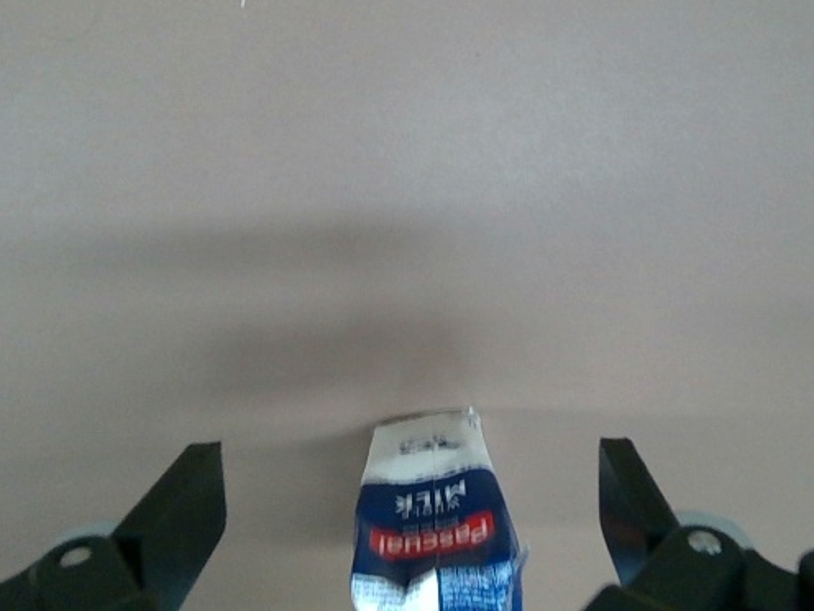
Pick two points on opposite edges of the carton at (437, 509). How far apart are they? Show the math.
Actual span ≈ 7.1 cm
Edges: (356, 509), (507, 509)
Apparent span = 507 − 356 = 151 px
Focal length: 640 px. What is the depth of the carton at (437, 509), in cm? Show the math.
Distance = focal length × actual span ÷ apparent span = 640 × 7.1 ÷ 151 = 30.1 cm
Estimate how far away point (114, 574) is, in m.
0.099
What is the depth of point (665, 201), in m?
0.436
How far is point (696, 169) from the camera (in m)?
0.435
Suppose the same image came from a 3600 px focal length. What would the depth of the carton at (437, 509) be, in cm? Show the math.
Distance = focal length × actual span ÷ apparent span = 3600 × 7.1 ÷ 151 = 169.3 cm
